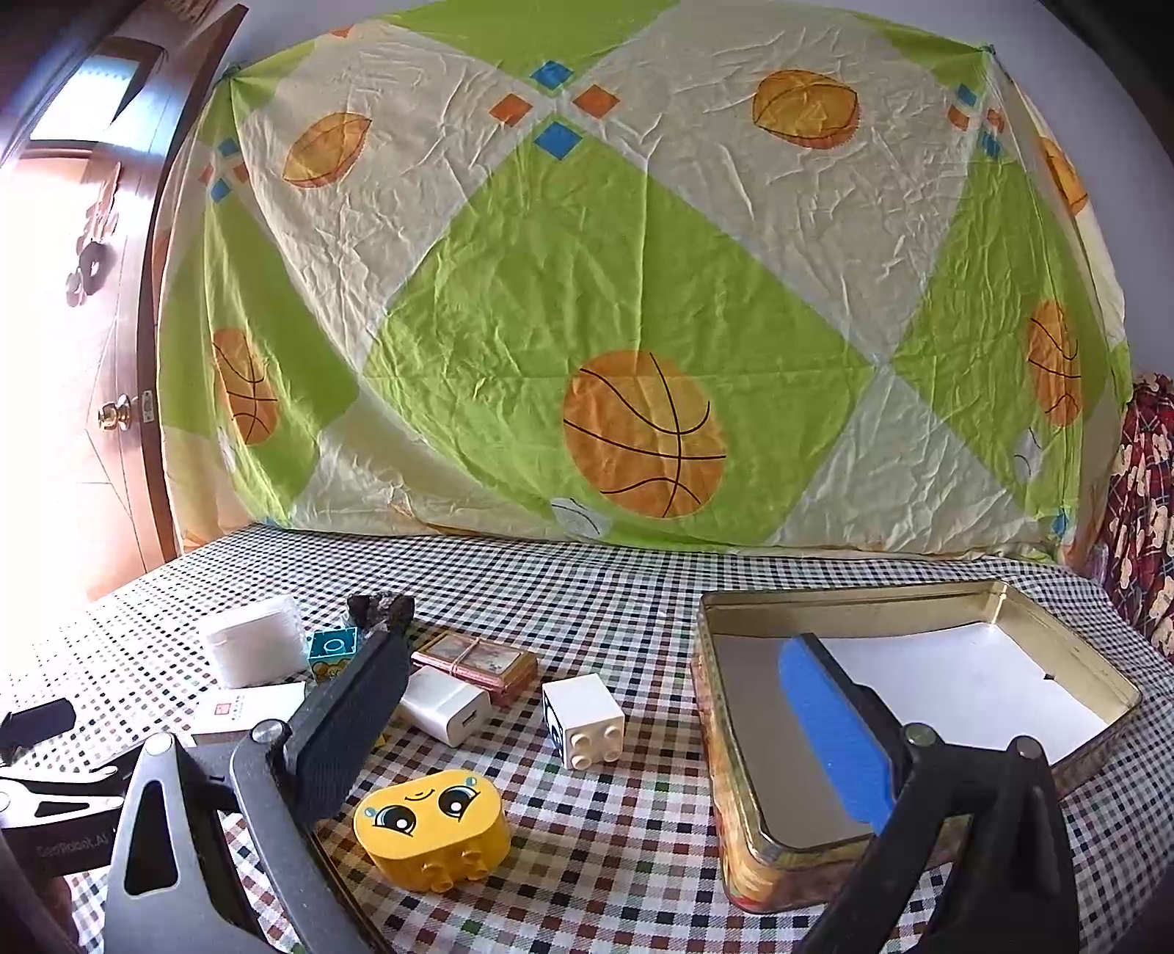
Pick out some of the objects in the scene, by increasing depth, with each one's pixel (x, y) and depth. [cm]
yellow toy block: [434, 832]; 12.9 cm
white toy block: [585, 724]; 19.7 cm
small white box: [450, 709]; 21.5 cm
teal toy block: [330, 651]; 22.6 cm
white plastic container: [263, 642]; 23.3 cm
black plastic object: [366, 612]; 28.6 cm

